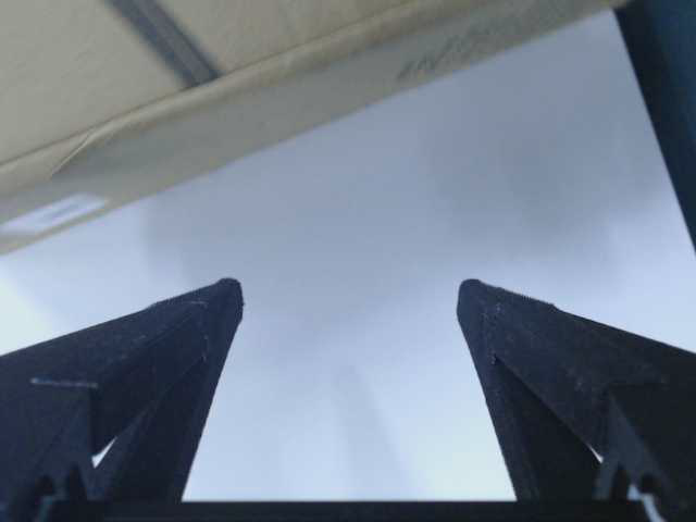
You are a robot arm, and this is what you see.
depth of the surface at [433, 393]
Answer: 25.9 centimetres.
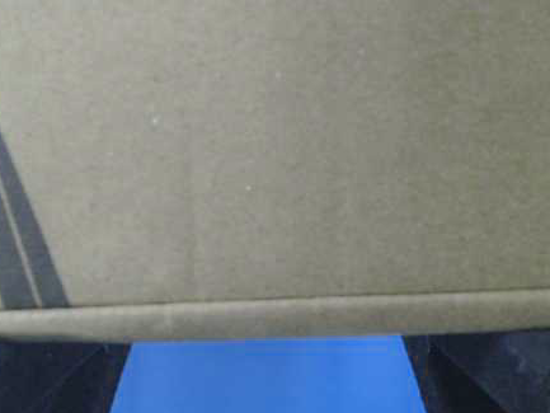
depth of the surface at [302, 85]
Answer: 9.0 centimetres.
